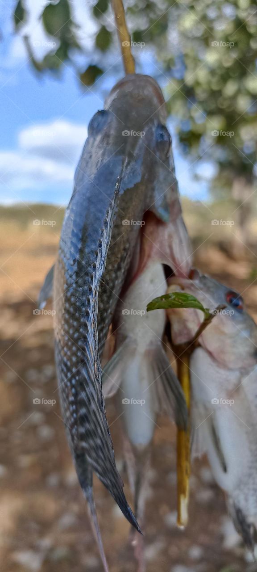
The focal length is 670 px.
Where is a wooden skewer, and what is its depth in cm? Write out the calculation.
Pixel: (185, 435)
Opposite edges: (167, 290), (180, 527)
Size in the image = sqrt((180 - 167)^2 + (527 - 290)^2) = 237 px
Physical size ≈ 9.1 cm
Depth = focal length * physical size / size in the image = 670 * 9.1 / 237 = 25.7 cm
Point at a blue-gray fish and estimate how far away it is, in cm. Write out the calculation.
Pixel: (105, 263)
Opposite edges: (105, 568), (136, 74)
Size in the image = sqrt((136 - 105)^2 + (568 - 74)^2) = 495 px
Physical size ≈ 16.8 cm
Depth = focal length * physical size / size in the image = 670 * 16.8 / 495 = 22.7 cm
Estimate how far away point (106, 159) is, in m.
0.221
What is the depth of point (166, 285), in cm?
25.4
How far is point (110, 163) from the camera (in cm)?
22.0
